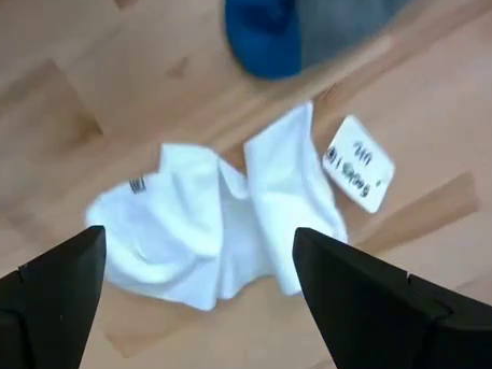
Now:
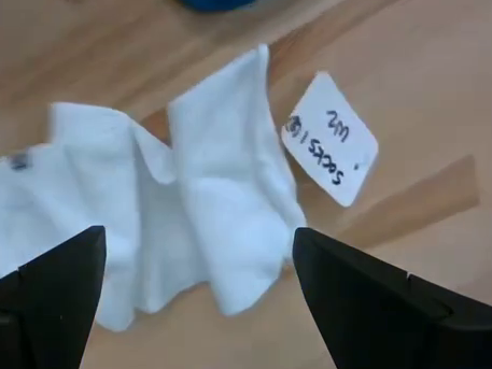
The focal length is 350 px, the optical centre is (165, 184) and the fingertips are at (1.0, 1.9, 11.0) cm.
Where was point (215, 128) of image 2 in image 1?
[277, 158]
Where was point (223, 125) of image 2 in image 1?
[282, 156]
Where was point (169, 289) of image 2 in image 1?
[238, 281]
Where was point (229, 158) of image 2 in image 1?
[286, 179]
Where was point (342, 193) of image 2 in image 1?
[369, 202]
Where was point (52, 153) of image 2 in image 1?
[159, 179]
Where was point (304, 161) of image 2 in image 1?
[339, 180]
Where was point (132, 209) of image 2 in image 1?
[218, 217]
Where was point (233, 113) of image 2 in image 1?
[288, 148]
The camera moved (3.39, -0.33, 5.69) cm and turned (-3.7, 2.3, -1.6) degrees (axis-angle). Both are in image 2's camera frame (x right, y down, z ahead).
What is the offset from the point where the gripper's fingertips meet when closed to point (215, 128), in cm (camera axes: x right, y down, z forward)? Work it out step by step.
Match in image 1: (277, 158)
Lens distortion: small
With the camera's turn undone = (277, 158) rotated by (3.7, -2.3, 1.6) degrees = (263, 139)
Disparity in x = 263 - 215 = 48 px
Pixels from centre = 263 - 165 = 98 px
Depth = (focal length * move right - pixels from centre * move ahead) / disparity = (350 * 3.39 - 98 * 5.69) / 48 = (1186.5 - 557.62) / 48 = 628.88 / 48 = 13.1 cm
Right of the camera = (x - centre x) * depth / focal length = (215 - 165) * 13.1 / 350 = 1.9 cm
Down from the camera = (y - centre y) * depth / focal length = (128 - 184) * 13.1 / 350 = -2.1 cm
From the fingertips = (right, down, depth) - fingertips = (1.9, -2.1, 13.1) - (1.0, 1.9, 11.0) = (0.9, -4.0, 2.1) cm
Between the fingers? no
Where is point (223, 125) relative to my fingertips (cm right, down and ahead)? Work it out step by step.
Match in image 1: (282, 156)
Lens distortion: small
With the camera's turn undone = (282, 156) rotated by (3.7, -2.3, 1.6) degrees = (268, 137)
Disparity in x = 268 - 223 = 45 px
Pixels from centre = 268 - 165 = 103 px
Depth = (focal length * move right - pixels from centre * move ahead) / disparity = (350 * 3.39 - 103 * 5.69) / 45 = (1186.5 - 586.07) / 45 = 600.43 / 45 = 13.3 cm
Right of the camera = (x - centre x) * depth / focal length = (223 - 165) * 13.3 / 350 = 2.2 cm
Down from the camera = (y - centre y) * depth / focal length = (125 - 184) * 13.3 / 350 = -2.2 cm
From the fingertips = (right, down, depth) - fingertips = (2.2, -2.2, 13.3) - (1.0, 1.9, 11.0) = (1.2, -4.1, 2.3) cm
Between the fingers? no
